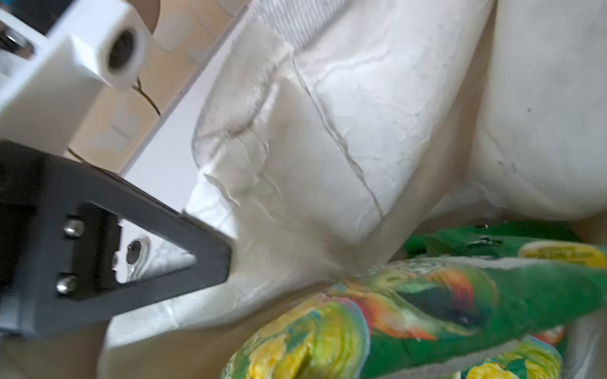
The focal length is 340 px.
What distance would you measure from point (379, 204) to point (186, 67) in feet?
1.607

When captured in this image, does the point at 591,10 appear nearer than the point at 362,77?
Yes

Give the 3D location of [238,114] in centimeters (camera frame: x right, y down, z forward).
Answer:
(-3.0, -3.2, 15.8)

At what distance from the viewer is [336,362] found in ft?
0.306

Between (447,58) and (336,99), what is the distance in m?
0.051

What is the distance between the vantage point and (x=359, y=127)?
0.186 meters

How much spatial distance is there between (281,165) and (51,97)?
4.28 inches

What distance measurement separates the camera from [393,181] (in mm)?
204

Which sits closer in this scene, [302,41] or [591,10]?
[591,10]

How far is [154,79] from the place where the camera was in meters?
0.549

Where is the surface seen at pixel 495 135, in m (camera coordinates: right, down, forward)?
(0.106, -0.028, 0.208)

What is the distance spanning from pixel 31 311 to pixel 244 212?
0.299ft

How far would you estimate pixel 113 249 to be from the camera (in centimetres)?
14.9

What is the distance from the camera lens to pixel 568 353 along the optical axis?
201 millimetres

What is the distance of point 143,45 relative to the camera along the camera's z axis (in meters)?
0.162

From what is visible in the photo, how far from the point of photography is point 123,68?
0.158 meters

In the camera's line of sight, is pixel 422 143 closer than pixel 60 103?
No

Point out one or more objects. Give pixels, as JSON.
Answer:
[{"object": "flat glossy green snack packet", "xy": [428, 313]}]
